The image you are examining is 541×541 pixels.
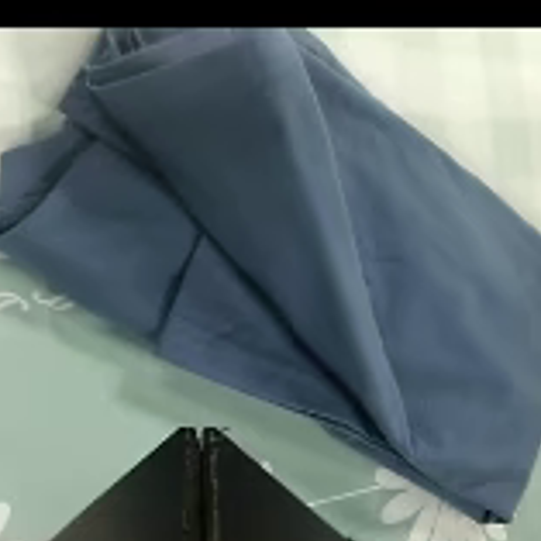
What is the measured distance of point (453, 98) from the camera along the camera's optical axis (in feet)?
1.70

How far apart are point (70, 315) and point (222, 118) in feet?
0.34

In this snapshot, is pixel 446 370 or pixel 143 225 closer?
pixel 143 225

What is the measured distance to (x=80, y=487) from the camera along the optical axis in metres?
0.34

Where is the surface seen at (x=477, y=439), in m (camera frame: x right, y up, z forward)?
(0.115, -0.095, 0.466)

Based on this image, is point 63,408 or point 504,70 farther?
point 504,70

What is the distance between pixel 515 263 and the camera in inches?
20.41

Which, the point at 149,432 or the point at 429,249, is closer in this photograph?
the point at 149,432

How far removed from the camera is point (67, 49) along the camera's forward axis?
1.212ft

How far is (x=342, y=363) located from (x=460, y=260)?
131mm

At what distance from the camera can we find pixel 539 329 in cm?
52.4

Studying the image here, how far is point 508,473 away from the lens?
0.48 m

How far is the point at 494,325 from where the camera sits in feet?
1.60

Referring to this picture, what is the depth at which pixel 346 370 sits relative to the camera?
38.3 centimetres

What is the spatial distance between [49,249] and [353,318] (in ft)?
0.44

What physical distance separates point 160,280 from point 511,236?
0.25 m

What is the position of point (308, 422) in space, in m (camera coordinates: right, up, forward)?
(0.019, -0.077, 0.419)

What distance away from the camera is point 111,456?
1.154 feet

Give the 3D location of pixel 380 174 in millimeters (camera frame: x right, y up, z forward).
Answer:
(59, 52, 458)

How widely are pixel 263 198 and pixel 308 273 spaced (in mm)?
39

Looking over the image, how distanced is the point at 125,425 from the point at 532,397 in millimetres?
264
